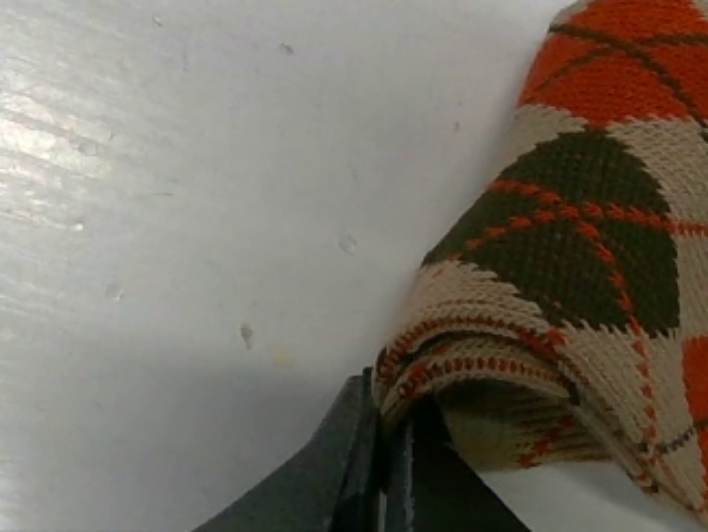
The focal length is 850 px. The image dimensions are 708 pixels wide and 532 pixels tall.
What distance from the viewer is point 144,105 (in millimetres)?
146

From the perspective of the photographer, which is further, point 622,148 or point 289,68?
point 289,68

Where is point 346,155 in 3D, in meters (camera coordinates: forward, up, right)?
(0.155, 0.020, -0.001)

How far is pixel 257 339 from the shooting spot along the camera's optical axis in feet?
0.49

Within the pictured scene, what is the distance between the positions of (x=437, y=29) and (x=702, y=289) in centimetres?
6.9

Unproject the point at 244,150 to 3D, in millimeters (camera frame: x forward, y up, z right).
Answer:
(150, 20, -19)

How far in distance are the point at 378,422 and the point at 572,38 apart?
0.07m

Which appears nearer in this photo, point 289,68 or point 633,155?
point 633,155

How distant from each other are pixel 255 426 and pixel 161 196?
0.04 metres

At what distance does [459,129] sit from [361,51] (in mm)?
23

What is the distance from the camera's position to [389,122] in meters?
0.16

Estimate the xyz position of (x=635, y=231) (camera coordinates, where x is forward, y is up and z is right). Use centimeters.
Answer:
(12.3, 0.5, 4.2)

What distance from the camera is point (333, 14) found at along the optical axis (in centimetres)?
15.6

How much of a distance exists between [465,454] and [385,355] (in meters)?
0.03

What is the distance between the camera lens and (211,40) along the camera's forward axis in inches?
5.89

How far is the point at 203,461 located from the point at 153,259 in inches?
1.38

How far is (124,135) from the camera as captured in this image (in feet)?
0.47

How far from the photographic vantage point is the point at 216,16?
5.91 inches

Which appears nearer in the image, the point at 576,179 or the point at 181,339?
the point at 576,179

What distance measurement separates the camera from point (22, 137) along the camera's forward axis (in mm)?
140

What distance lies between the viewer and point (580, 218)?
0.399 feet
